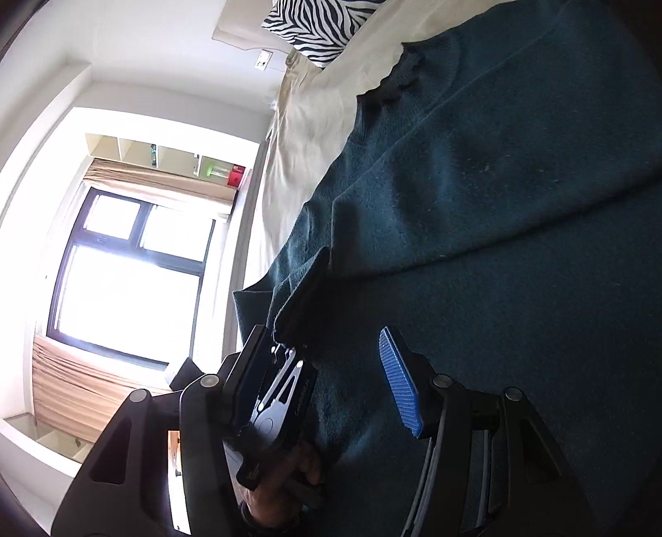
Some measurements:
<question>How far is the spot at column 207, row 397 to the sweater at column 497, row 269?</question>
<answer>Taking depth into account, the spot at column 207, row 397 and the sweater at column 497, row 269 are 14.5cm apart.</answer>
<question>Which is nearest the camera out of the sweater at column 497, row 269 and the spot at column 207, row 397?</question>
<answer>Looking at the sweater at column 497, row 269 and the spot at column 207, row 397, what sits nearer the lens is the spot at column 207, row 397.</answer>
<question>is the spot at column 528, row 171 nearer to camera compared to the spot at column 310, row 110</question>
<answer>yes</answer>
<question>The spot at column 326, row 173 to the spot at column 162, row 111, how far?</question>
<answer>The distance of the spot at column 326, row 173 from the spot at column 162, row 111 is about 227.7cm.</answer>
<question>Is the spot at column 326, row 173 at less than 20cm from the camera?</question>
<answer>no</answer>
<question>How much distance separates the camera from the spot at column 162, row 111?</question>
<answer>From the viewpoint of this photo, the spot at column 162, row 111 is 159.3cm away.</answer>
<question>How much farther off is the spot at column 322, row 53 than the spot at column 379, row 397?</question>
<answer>The camera's distance to the spot at column 322, row 53 is greater than its distance to the spot at column 379, row 397 by 30.4cm.</answer>
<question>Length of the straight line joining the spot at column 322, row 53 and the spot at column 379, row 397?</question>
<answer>A straight line from the spot at column 322, row 53 to the spot at column 379, row 397 would be 72.1cm long.</answer>
